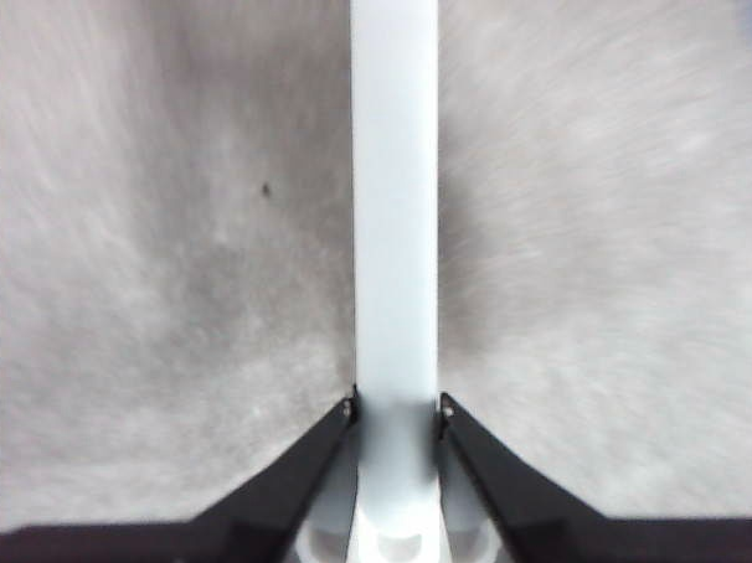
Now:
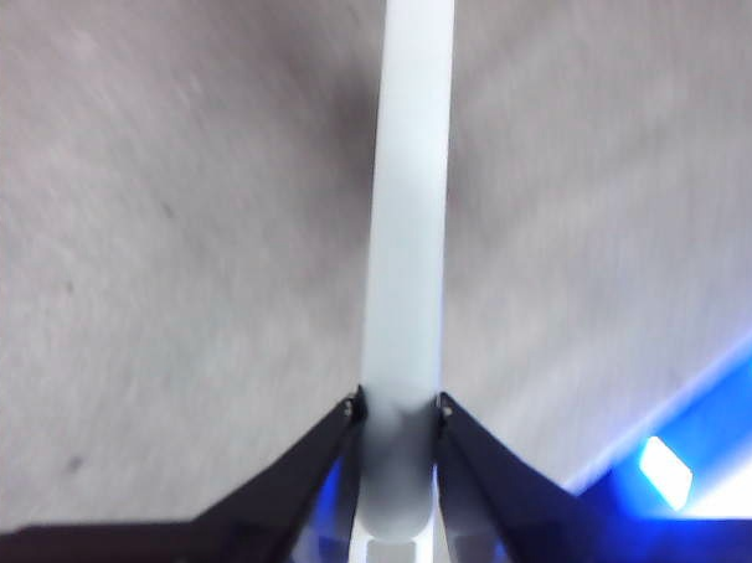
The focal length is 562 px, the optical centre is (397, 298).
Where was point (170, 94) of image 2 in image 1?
out of view
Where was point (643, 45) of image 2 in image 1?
[634, 389]
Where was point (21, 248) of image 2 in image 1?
out of view
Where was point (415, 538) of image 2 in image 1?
moved
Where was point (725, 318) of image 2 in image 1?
out of view
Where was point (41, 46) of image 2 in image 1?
out of view
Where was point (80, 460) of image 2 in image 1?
out of view
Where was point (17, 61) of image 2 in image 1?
out of view
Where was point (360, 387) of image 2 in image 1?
moved
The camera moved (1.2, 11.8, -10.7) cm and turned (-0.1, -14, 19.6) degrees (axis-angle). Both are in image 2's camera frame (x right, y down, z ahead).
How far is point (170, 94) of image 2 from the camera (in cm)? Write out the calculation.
In image 1: out of view, so can't triangulate
Depth by eye ≈ 32.1 cm
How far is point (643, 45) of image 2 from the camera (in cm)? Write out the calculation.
In image 1: (634, 389)
Lens distortion: small
With the camera's turn undone = (634, 389) rotated by (0.1, 14, -19.6) degrees = (837, 278)
Shift in y = 278 - 45 = 233 px
Pixels from centre = 278 - 298 = -20 px
Depth = (focal length * move down - pixels from centre * move ahead) / shift = (562 * 11.8 - (-20) * (-10.7)) / 233 = (6631.6 - 214) / 233 = 6417.6 / 233 = 27.5 cm
